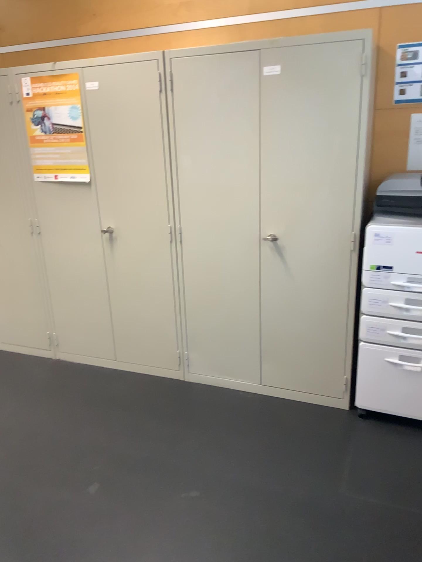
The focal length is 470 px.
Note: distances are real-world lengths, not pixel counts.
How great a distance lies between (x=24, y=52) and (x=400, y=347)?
10.0ft

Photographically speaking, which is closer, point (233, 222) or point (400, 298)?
point (400, 298)

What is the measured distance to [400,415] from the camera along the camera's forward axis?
2395mm

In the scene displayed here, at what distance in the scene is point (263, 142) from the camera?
2.33 m

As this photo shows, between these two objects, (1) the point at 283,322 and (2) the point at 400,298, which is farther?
(1) the point at 283,322

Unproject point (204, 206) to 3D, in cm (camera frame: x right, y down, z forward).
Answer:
(-3, -37, 256)

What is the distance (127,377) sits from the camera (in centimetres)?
301

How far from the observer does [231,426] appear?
2480 mm

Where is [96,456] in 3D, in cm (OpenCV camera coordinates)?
(-55, 89, 228)

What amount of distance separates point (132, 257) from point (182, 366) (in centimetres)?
75

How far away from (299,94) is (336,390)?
5.14 ft

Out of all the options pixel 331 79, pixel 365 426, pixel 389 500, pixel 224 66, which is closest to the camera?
pixel 389 500

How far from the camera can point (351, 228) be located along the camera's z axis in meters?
2.30

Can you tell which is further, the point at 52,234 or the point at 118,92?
the point at 52,234

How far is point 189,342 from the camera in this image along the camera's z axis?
286cm

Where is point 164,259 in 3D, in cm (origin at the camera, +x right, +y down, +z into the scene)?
(-27, -9, 274)

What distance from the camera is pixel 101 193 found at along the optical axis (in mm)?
2768

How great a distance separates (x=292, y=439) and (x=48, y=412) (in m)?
1.37

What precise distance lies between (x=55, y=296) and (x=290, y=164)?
180cm

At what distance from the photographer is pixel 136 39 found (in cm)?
293

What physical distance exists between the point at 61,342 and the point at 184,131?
67.3 inches

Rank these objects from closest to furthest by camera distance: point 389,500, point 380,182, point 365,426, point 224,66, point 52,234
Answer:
point 389,500 < point 224,66 < point 365,426 < point 380,182 < point 52,234

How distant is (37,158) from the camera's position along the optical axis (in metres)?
2.84
